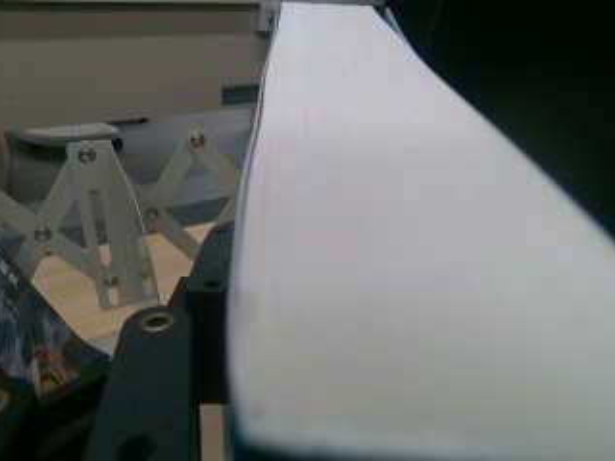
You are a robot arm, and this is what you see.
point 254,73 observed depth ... 148.4 centimetres
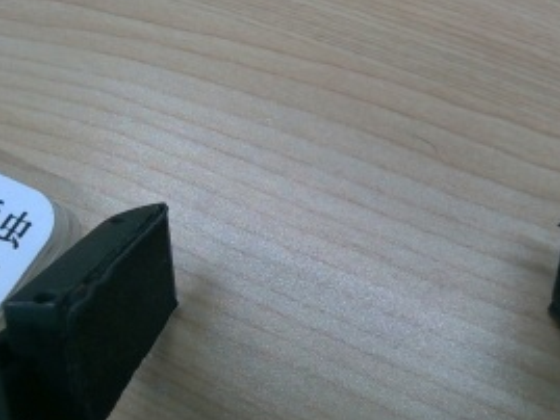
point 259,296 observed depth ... 10.3 centimetres
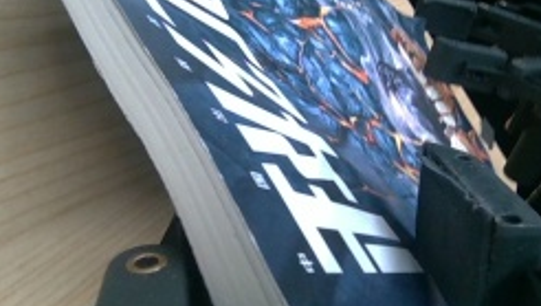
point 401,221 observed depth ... 14.1 centimetres
